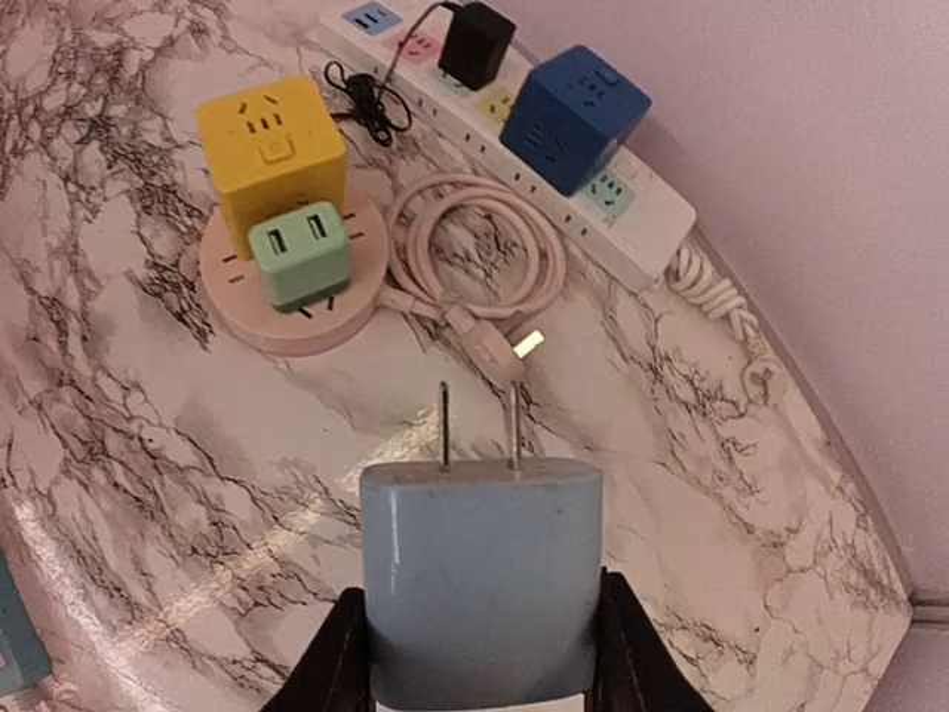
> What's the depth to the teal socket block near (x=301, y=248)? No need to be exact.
201 millimetres
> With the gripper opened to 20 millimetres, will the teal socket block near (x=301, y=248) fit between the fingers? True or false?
false
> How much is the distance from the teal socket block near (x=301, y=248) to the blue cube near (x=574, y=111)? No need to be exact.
157 millimetres
